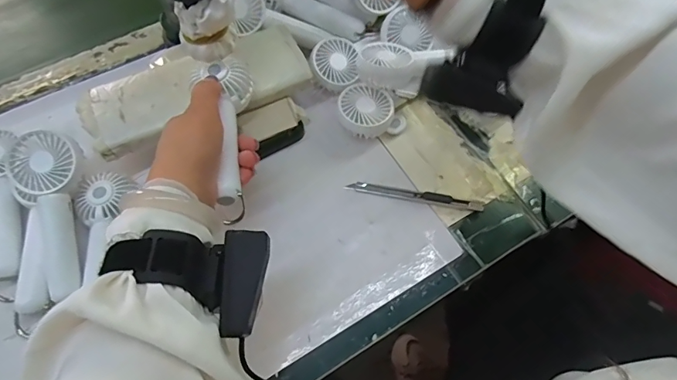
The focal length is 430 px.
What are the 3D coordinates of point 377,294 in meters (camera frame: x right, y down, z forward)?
(0.035, 0.095, 0.393)

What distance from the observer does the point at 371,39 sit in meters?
0.472

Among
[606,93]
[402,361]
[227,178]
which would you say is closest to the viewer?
[606,93]

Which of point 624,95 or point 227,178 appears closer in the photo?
point 624,95

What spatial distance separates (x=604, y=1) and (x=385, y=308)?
28.0 cm

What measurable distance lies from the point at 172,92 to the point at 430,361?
0.676m

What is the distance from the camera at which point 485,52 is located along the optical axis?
0.962 ft

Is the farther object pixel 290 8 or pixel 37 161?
pixel 290 8

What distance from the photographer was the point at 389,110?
0.440 metres

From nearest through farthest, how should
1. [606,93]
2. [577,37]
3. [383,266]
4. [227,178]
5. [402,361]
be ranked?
1. [577,37]
2. [606,93]
3. [227,178]
4. [383,266]
5. [402,361]

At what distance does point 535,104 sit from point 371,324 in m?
0.224

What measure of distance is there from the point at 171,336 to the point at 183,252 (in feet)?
0.171

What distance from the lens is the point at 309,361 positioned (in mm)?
363

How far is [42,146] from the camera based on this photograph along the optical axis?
1.228 feet

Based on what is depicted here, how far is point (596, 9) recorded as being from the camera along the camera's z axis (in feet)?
0.836

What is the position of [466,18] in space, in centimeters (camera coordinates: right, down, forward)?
(8.3, -11.1, 27.9)

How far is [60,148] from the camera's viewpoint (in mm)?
377

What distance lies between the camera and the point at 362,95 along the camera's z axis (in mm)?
445

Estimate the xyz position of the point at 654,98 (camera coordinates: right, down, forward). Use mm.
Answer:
(191, -55, 262)

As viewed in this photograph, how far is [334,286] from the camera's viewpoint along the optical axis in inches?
15.47

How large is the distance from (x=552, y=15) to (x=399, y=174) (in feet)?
0.705

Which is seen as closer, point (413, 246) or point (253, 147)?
point (253, 147)

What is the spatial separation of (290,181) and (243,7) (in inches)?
7.60
